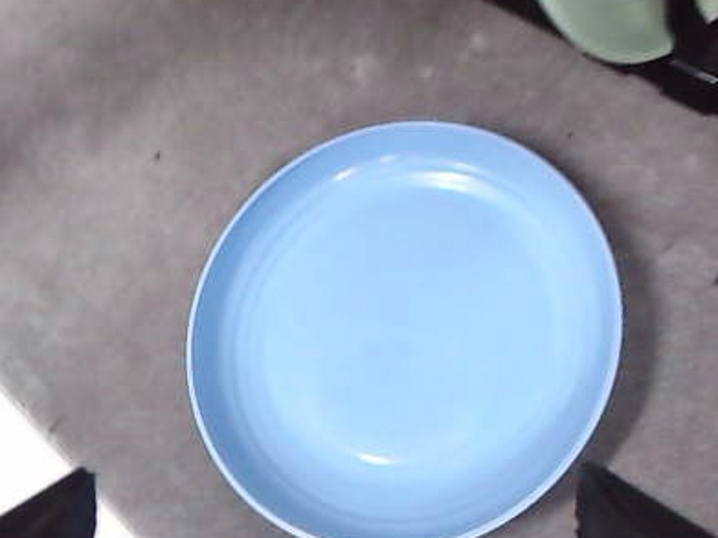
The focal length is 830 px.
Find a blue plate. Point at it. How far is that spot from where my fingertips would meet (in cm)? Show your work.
Where the fingertips would meet: pixel (342, 493), depth ≈ 12.3 cm
Blue plate: pixel (408, 320), depth ≈ 38.5 cm
Ahead = object depth - fingertip depth = 38.5 - 12.3 = 26.2 cm
Right of the fingertips ≈ 3.3 cm
Down from the fingertips ≈ -1.8 cm
Distance = √(ahead² + right² + down²) = √(26.2² + 3.3² + (-1.8)²) = 26.5 cm
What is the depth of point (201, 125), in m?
0.471
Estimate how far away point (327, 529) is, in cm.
35.3
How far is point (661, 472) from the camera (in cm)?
33.6
